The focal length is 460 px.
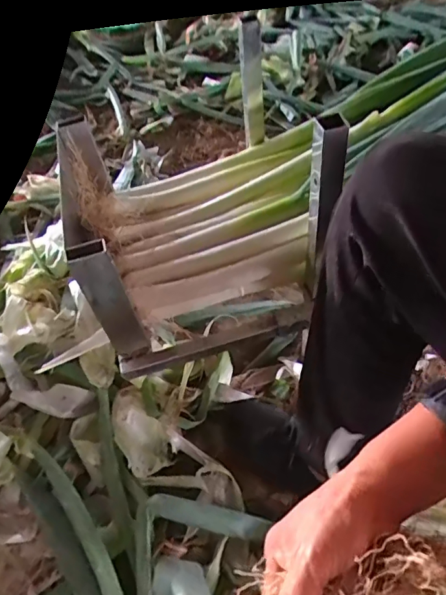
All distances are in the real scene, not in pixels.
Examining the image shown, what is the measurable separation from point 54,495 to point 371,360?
0.426 meters

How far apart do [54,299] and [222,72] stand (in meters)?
1.098

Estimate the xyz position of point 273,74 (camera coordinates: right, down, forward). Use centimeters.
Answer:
(16.6, -73.0, 151.0)

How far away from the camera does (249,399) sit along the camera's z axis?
697mm

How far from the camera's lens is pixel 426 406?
0.310m

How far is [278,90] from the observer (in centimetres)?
147.7

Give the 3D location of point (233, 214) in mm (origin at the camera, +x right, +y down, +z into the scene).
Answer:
(14, -116, 649)

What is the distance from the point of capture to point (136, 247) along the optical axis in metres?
0.618

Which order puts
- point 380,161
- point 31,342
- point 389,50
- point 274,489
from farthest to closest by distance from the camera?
1. point 389,50
2. point 31,342
3. point 274,489
4. point 380,161

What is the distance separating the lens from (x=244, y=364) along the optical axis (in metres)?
0.803

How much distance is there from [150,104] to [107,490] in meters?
1.233

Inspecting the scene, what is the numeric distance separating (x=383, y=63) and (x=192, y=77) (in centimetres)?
71.8

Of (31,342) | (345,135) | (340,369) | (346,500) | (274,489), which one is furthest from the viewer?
(31,342)

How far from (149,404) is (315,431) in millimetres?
255

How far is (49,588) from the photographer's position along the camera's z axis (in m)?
0.566

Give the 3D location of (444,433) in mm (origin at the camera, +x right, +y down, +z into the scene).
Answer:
(143, 88, 297)

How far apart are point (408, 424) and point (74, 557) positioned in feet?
1.444

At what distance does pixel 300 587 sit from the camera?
264 millimetres

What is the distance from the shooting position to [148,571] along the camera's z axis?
0.532 metres

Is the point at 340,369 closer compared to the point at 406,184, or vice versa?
the point at 406,184

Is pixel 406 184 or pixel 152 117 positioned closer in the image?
pixel 406 184

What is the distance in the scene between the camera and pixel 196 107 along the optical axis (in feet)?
4.630

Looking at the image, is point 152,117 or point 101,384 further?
point 152,117
